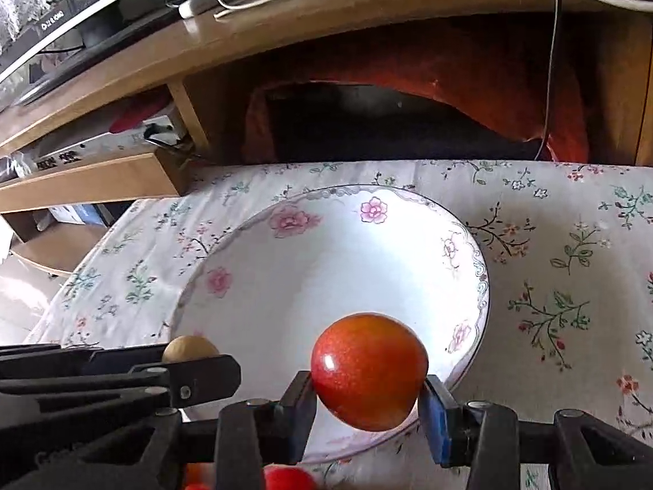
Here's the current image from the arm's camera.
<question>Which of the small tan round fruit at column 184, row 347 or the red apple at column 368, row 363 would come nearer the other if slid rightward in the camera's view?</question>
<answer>the small tan round fruit</answer>
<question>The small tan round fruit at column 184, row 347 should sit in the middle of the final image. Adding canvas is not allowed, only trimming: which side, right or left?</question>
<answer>right</answer>
